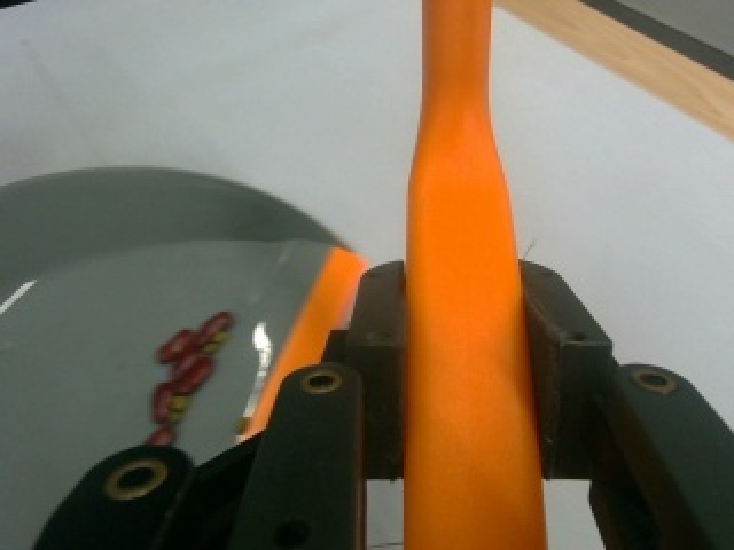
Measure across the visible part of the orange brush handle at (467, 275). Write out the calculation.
Physical span ≈ 2.1 cm
Edge pixels: (409, 275), (519, 275)
Span in the image = 519 − 409 = 110 px
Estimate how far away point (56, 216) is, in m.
0.240
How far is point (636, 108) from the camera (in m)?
0.308
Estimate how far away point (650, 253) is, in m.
0.242
